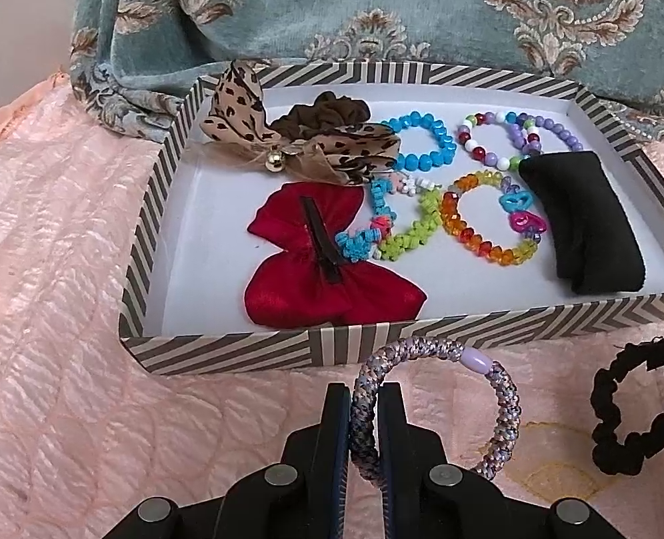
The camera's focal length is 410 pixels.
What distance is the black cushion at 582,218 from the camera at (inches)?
7.9
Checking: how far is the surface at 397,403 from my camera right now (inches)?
4.1
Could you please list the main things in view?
Bracelets, bows, hair ties, striped box, gripper, fabrics
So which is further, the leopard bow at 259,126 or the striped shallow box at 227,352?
leopard bow
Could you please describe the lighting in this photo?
Bright and fairly even
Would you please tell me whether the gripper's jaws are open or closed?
Nearly closed, with a narrow gap
